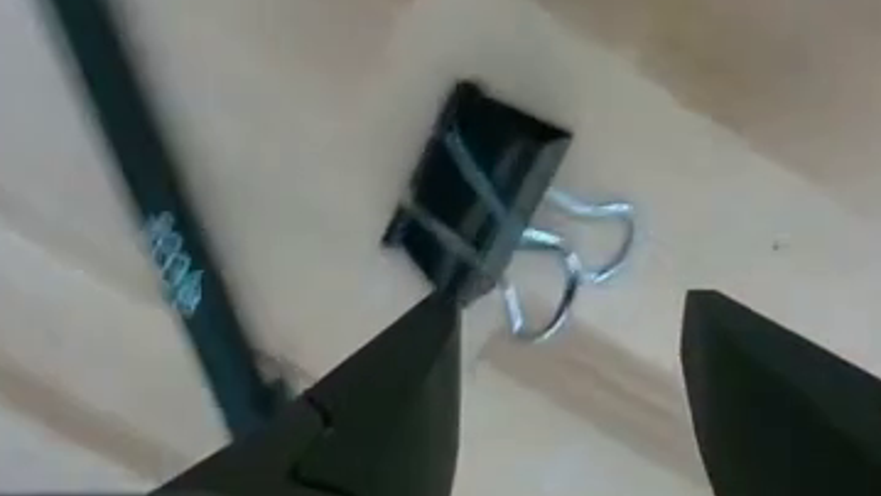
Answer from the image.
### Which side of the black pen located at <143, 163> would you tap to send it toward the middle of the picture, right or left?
Left

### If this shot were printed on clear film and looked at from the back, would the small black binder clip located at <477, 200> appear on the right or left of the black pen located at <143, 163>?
Left

